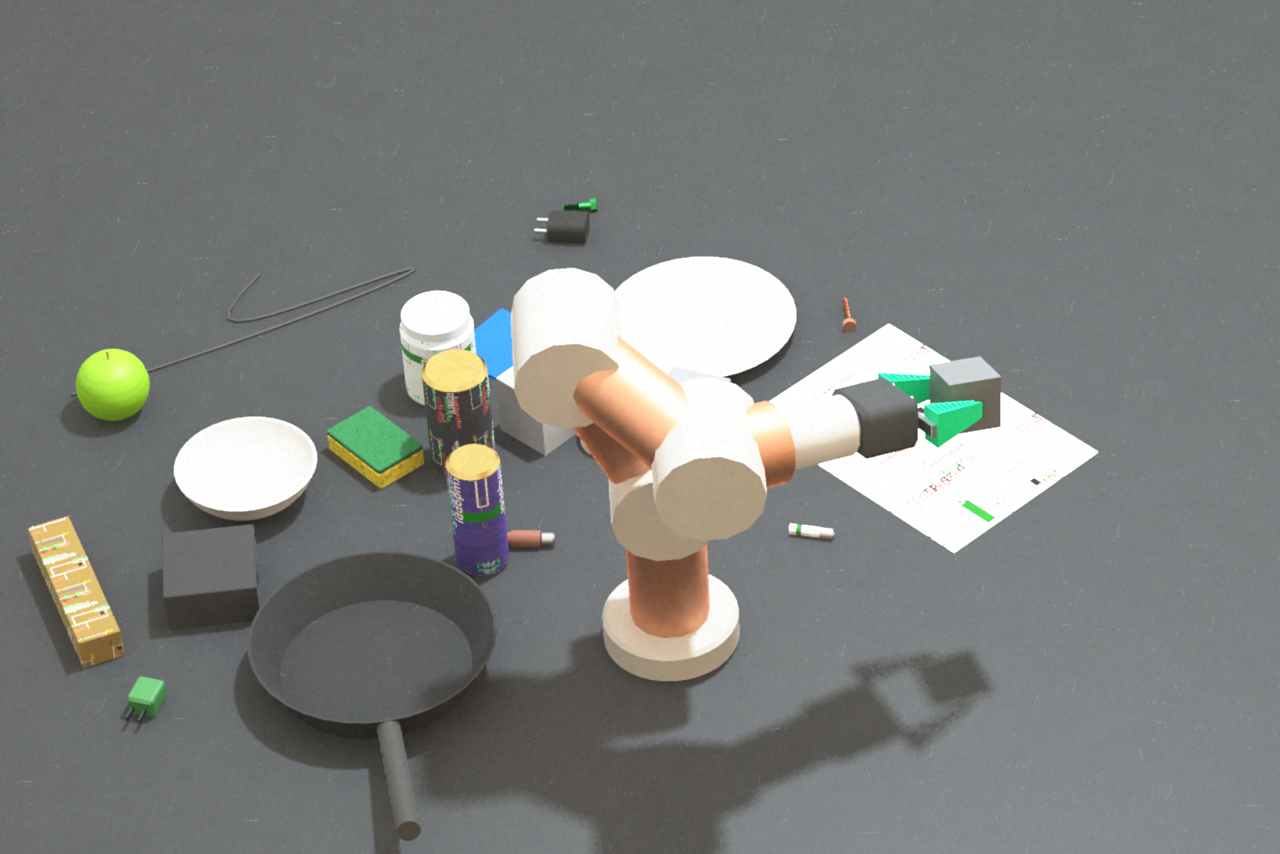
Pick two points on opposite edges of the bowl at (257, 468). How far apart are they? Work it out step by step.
Physical span ~ 14.1 cm
Edges: (174, 468), (314, 468)
Span in pixels = 314 - 174 = 140 px
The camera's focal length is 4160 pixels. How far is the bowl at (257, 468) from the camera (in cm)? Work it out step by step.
Depth = focal length * physical span / span in pixels = 4160 * 14.1 / 140 = 419.0 cm
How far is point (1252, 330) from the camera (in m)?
4.340
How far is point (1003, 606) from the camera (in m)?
4.041
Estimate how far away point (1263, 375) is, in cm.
428.4
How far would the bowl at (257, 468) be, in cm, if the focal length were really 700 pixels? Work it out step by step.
Depth = focal length * physical span / span in pixels = 700 * 14.1 / 140 = 70.5 cm
